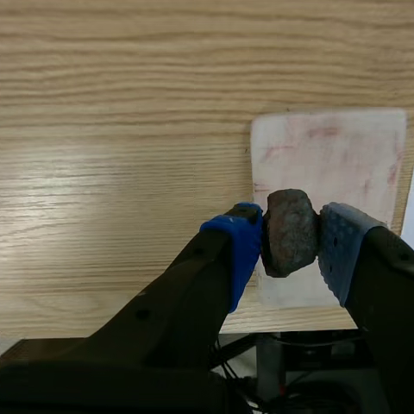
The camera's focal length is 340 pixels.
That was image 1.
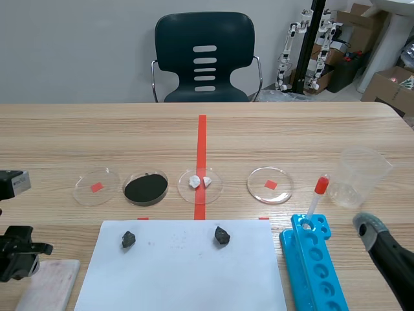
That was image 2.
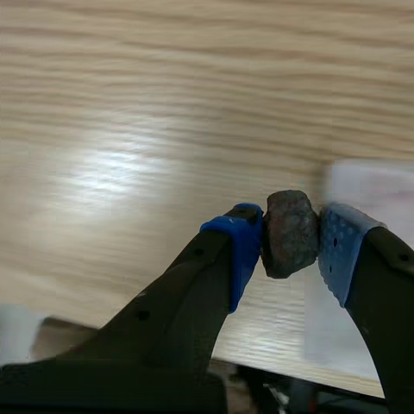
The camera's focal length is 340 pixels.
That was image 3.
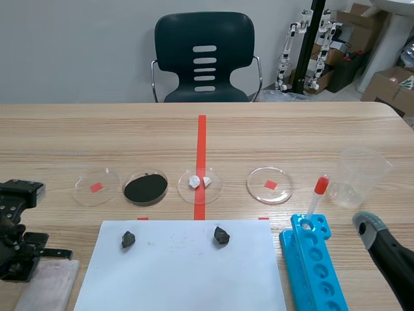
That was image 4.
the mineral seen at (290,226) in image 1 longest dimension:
3.3 cm
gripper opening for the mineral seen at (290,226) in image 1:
2.1 cm
